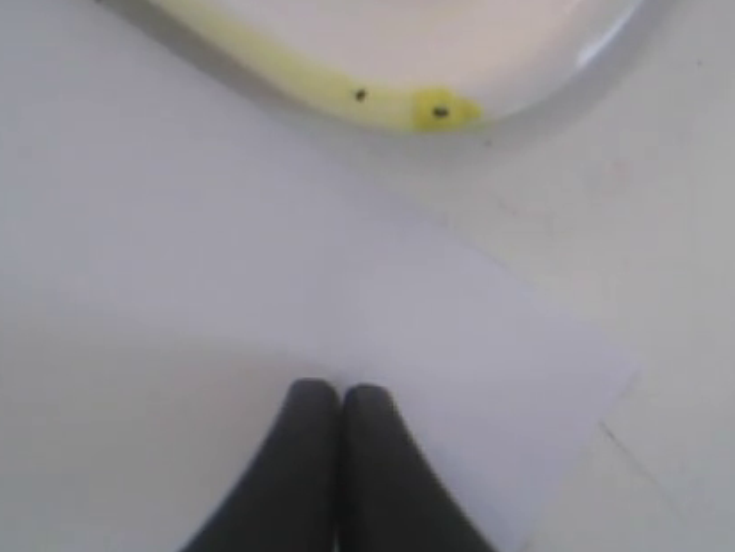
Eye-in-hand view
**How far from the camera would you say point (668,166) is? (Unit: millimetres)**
~134 mm

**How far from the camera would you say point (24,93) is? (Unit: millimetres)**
~127 mm

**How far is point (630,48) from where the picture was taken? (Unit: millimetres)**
~133 mm

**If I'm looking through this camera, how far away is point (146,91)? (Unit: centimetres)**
~12.8 cm

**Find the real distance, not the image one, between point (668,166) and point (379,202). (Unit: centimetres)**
~4.4 cm

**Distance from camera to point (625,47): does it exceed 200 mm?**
no

